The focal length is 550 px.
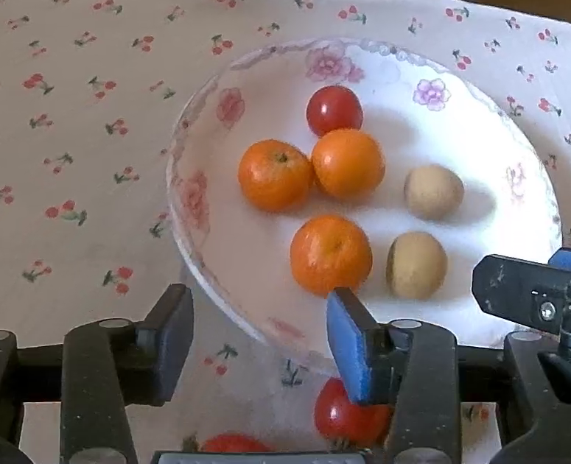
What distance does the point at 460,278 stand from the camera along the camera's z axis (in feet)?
0.812

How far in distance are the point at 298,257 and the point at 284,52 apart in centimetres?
11.3

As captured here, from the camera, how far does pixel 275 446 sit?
205mm

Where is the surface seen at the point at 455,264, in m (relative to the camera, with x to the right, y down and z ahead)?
(0.080, 0.016, 0.251)

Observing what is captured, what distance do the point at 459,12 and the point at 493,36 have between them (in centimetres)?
3.0

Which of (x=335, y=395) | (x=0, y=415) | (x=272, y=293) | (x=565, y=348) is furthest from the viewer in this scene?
(x=272, y=293)

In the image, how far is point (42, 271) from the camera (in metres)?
0.219

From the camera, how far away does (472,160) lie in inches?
10.92

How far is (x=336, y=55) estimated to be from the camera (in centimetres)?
28.1

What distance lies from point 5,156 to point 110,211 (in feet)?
0.208

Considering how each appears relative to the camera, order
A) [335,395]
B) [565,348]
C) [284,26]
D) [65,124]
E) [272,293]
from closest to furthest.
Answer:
1. [565,348]
2. [335,395]
3. [272,293]
4. [65,124]
5. [284,26]

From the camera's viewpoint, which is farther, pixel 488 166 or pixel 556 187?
pixel 556 187

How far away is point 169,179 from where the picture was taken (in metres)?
0.217

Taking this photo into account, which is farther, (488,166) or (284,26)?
(284,26)

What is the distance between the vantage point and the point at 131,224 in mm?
241

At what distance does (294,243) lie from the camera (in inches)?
8.80

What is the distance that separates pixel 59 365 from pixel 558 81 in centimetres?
37.1

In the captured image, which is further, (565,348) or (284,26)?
(284,26)

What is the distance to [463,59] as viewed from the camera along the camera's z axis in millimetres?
343

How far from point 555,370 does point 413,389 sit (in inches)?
1.13

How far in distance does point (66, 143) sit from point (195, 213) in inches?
3.42

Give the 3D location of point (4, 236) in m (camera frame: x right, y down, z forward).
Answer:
(-0.125, 0.004, 0.223)

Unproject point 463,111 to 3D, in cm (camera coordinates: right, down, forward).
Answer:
(9.6, -6.3, 28.1)
